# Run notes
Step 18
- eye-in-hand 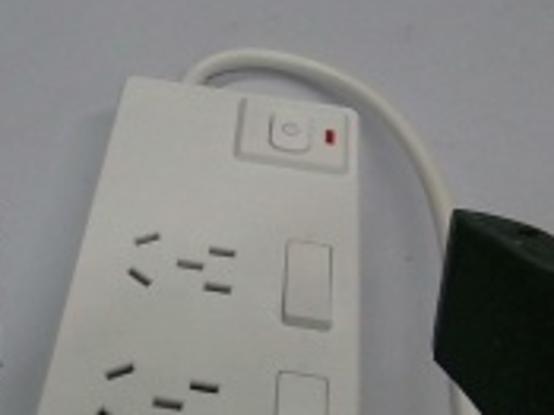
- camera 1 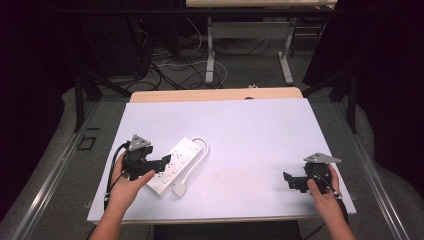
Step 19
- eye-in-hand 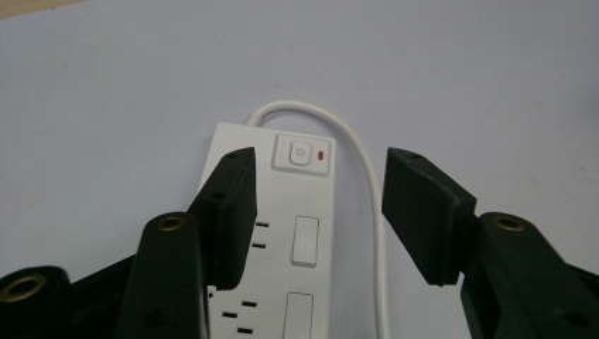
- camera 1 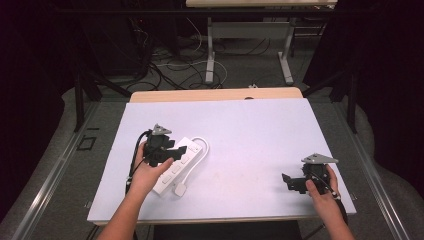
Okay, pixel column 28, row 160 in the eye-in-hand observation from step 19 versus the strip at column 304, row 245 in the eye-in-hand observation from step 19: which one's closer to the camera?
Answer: the strip at column 304, row 245 in the eye-in-hand observation from step 19
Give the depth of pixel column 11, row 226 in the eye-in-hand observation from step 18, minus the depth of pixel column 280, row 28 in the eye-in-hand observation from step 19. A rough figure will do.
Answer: -7 centimetres
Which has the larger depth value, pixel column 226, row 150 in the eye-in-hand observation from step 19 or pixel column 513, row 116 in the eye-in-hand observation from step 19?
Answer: pixel column 513, row 116 in the eye-in-hand observation from step 19
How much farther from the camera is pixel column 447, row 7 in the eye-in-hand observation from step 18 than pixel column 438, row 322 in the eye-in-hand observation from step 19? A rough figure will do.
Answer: 15 centimetres
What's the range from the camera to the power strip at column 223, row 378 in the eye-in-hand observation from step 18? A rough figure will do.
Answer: 19 centimetres
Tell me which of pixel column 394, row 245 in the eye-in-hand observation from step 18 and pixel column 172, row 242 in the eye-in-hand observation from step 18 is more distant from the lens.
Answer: pixel column 394, row 245 in the eye-in-hand observation from step 18
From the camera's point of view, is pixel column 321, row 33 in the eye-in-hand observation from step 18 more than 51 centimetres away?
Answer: nope
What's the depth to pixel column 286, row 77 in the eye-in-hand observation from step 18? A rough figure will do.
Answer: 29 centimetres
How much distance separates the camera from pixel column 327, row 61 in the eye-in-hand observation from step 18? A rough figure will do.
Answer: 30 centimetres
